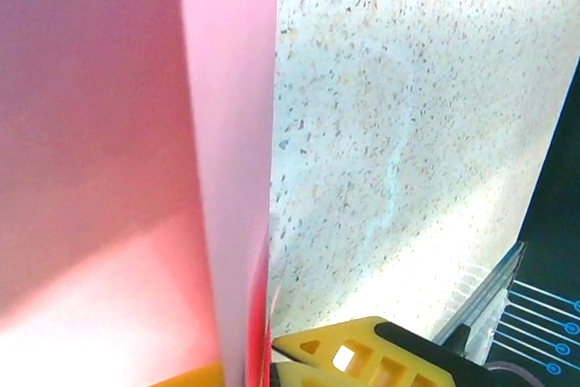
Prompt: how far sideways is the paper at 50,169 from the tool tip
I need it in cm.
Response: 4.2 cm to the left, roughly.

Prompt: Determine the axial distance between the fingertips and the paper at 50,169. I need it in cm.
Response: Around 1.7 cm forward.

